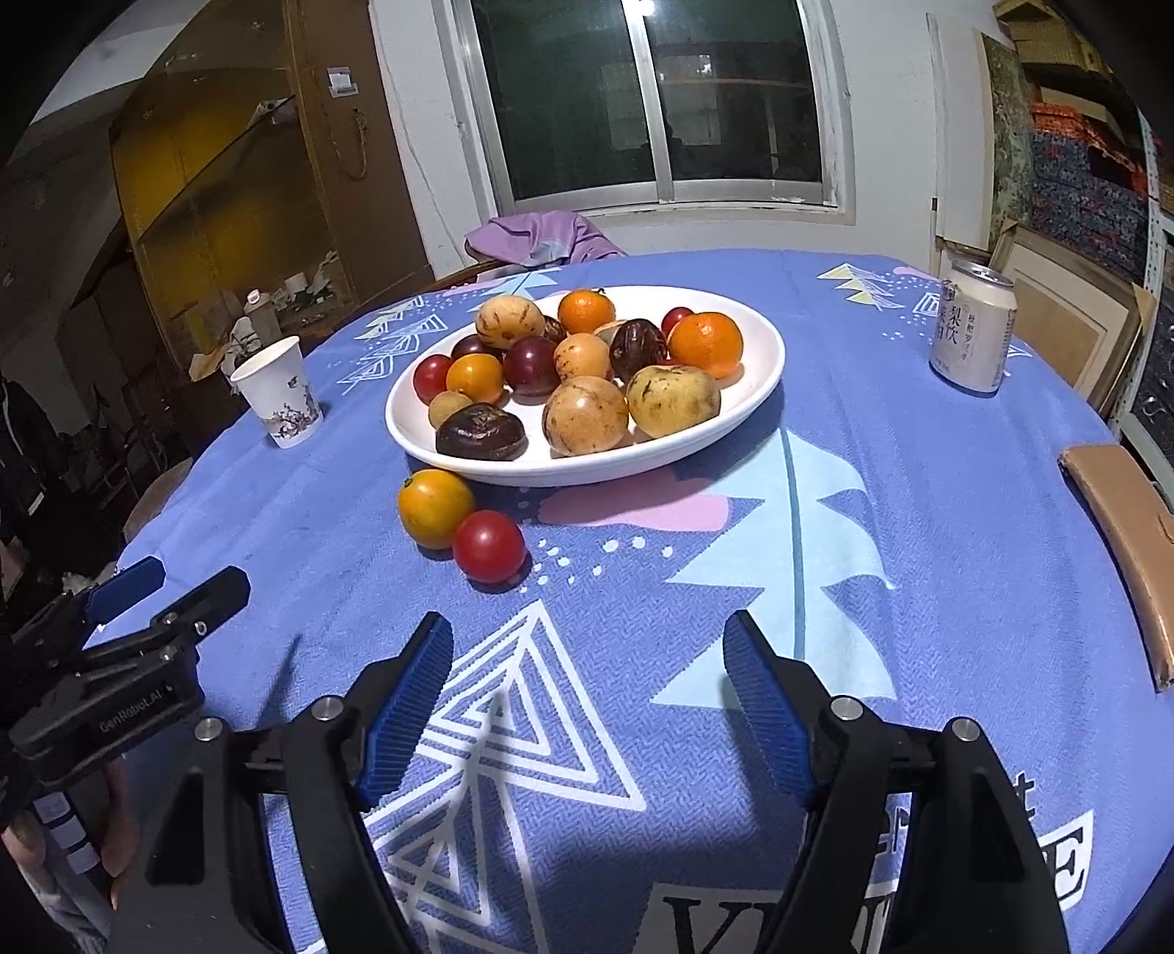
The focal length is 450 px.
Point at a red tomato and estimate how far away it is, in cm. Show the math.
Pixel: (486, 544)
Opposite edges: (463, 522), (514, 573)
Size in pixels = √((514 - 463)² + (573 - 522)²) = 72 px
True size ≈ 3.0 cm
Distance from the camera = focal length × true size / size in pixels = 450 × 3.0 / 72 = 18.8 cm
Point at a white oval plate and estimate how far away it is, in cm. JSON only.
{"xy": [540, 468], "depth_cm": 18.5}
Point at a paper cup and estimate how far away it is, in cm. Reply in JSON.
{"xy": [275, 385], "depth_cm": 30.0}
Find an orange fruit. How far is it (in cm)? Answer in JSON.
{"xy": [706, 339], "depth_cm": 24.3}
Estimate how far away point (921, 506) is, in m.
0.18
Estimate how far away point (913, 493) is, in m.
0.18
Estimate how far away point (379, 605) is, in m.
0.19
